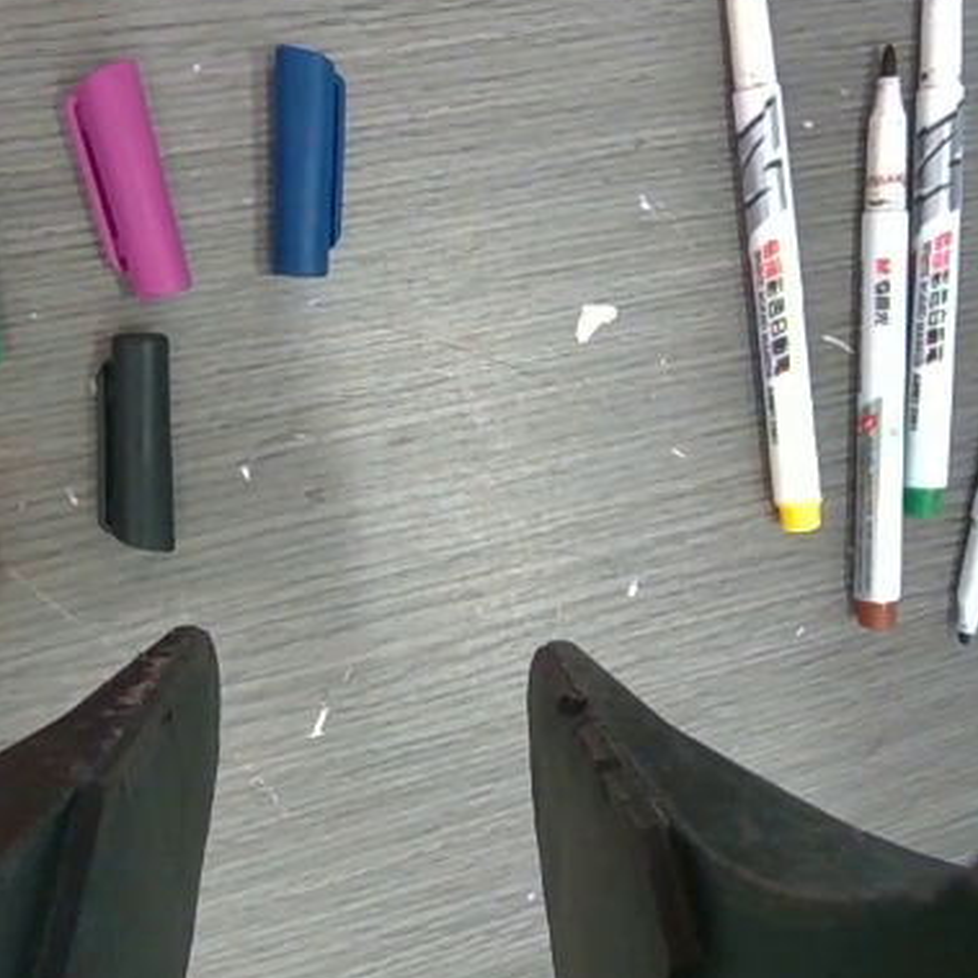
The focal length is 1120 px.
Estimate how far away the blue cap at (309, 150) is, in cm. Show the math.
True size ≈ 4.1 cm
Edge pixels: (309, 50), (309, 277)
Apparent size = 277 - 50 = 227 px
Depth = focal length × true size / apparent size = 1120 × 4.1 / 227 = 20.2 cm
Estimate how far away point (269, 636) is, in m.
0.235
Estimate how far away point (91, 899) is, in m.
0.084
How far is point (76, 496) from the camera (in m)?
0.218
